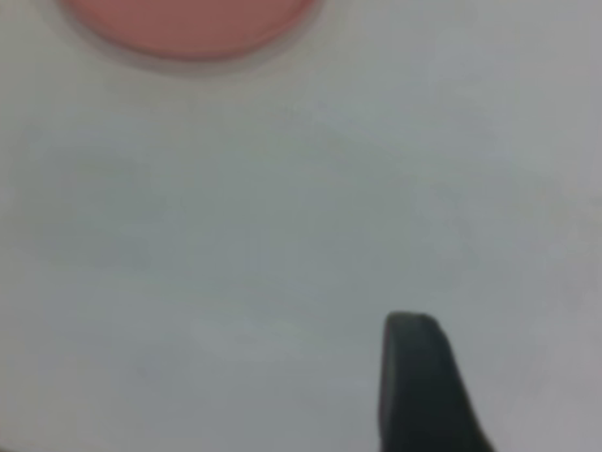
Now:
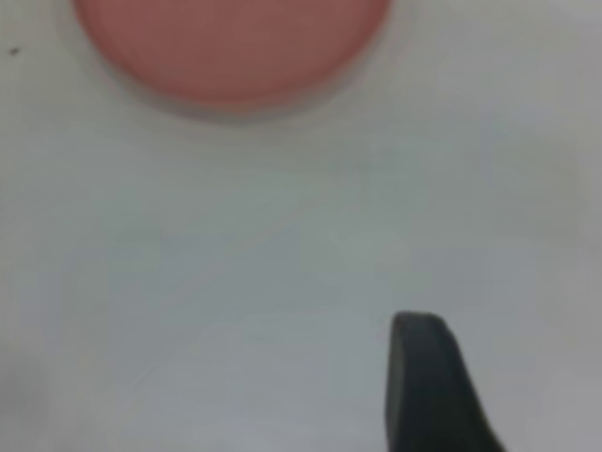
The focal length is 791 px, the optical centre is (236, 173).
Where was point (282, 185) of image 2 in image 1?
[232, 125]
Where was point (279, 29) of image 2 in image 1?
[230, 1]
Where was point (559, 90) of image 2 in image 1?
[470, 58]
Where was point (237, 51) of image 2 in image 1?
[194, 17]
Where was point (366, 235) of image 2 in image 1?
[307, 166]
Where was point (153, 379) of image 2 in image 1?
[113, 280]
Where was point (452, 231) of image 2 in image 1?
[381, 164]
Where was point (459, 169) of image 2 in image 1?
[386, 117]
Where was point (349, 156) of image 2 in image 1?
[292, 104]
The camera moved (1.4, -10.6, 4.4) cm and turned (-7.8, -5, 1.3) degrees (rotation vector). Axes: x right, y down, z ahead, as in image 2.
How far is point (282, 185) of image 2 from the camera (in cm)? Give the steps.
Match in image 1: (232, 125)
Lens distortion: small
Without the rotation = (232, 125) rotated by (7.8, 5, -1.3) degrees = (299, 14)
Parallax in y = 14 - 185 = -171 px
Pixels from centre = 14 - 173 = -159 px
Depth = (focal length * move down - pixels from centre * move ahead) / parallax = (791 * (-10.6) - (-159) * 4.4) / (-171) = (-8384.6 - (-699.6)) / (-171) = -7685 / (-171) = 44.9 cm
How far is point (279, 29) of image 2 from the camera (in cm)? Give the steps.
Match in image 1: (230, 1)
Lens distortion: small
Without the rotation = (230, 1) rotated by (7.8, 5, -1.3) degrees = (295, -117)
Parallax in y = -117 - 29 = -146 px
Pixels from centre = -117 - 173 = -290 px
Depth = (focal length * move down - pixels from centre * move ahead) / parallax = (791 * (-10.6) - (-290) * 4.4) / (-146) = (-8384.6 - (-1276)) / (-146) = -7108.6 / (-146) = 48.7 cm
